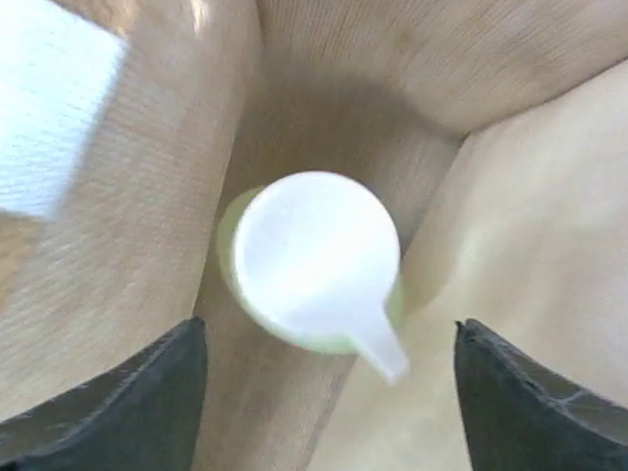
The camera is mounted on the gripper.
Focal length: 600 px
- Check whether the canvas bag at (291, 34) lies right of the TCP. Write 1 for yes and 0 for no.
- 0
- How far ahead of the fingertips, in the direction they point, is the canvas bag at (291, 34)? A rough figure will do. Don't use digits.
- One hundred sixty-nine millimetres
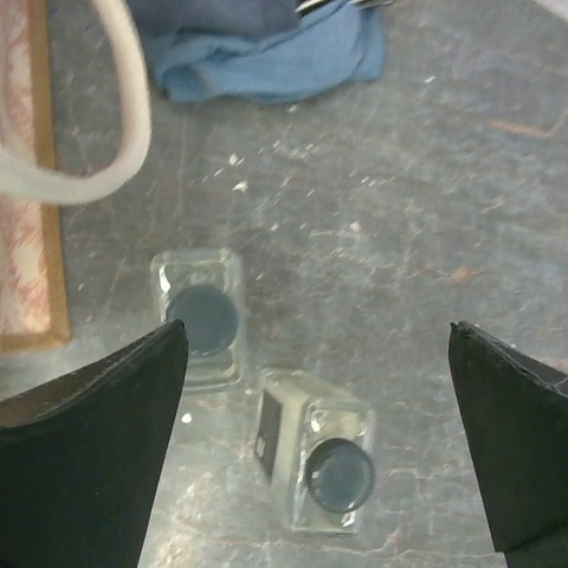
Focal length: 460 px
- Check whether the blue cloth at (336, 47) lies right of the TCP. Write 1 for yes and 0 for no.
- 1
- How far ahead of the fingertips, in the direction they point, is the blue cloth at (336, 47)? A rough figure will do. Don't use digits.
- Three hundred twenty-seven millimetres
